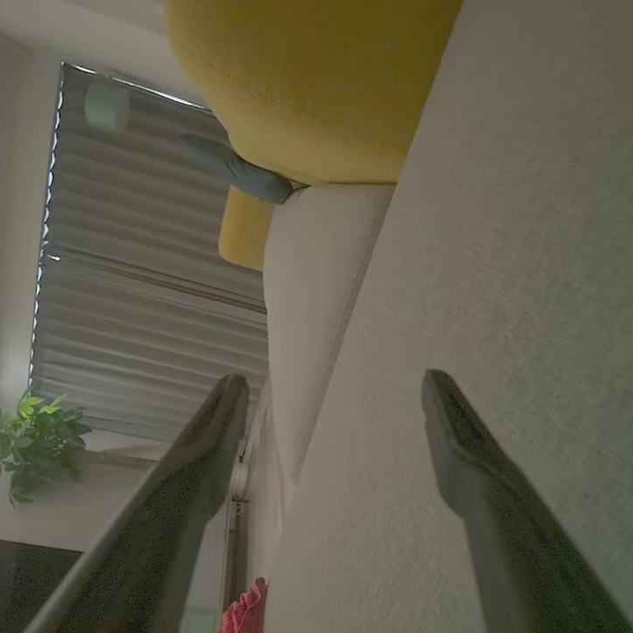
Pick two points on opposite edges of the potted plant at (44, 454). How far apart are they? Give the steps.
Physical size ≈ 62.5 cm
Endpoints: (15, 412), (62, 480)
Size in the image = √((62 − 15)² + (480 − 412)²) = 83 px
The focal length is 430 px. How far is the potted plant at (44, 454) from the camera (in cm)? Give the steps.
Depth = focal length × physical size ÷ size in the image = 430 × 62.5 ÷ 83 = 323.8 cm
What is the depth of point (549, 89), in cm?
21.0
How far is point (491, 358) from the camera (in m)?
0.206
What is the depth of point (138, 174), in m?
3.463
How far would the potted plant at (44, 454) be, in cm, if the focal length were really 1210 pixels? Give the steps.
Depth = focal length × physical size ÷ size in the image = 1210 × 62.5 ÷ 83 = 911.1 cm
